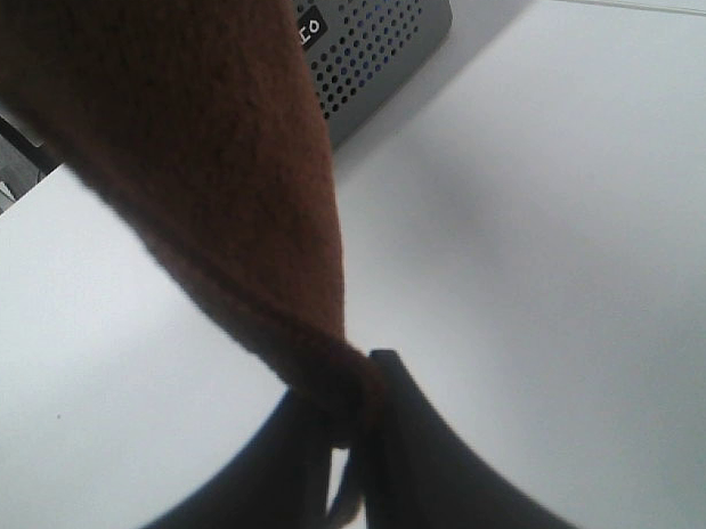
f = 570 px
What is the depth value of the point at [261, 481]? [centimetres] 7.2 cm.
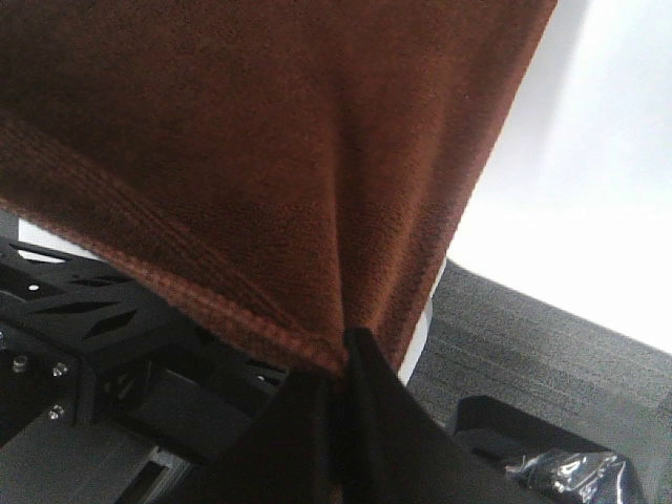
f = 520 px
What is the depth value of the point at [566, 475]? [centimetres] 23.3 cm.
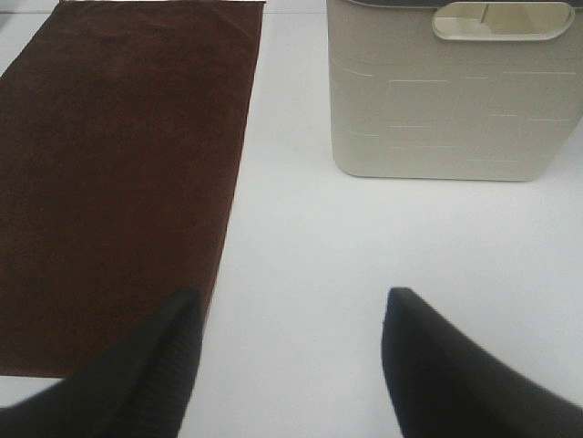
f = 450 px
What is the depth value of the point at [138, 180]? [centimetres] 46.8 cm.
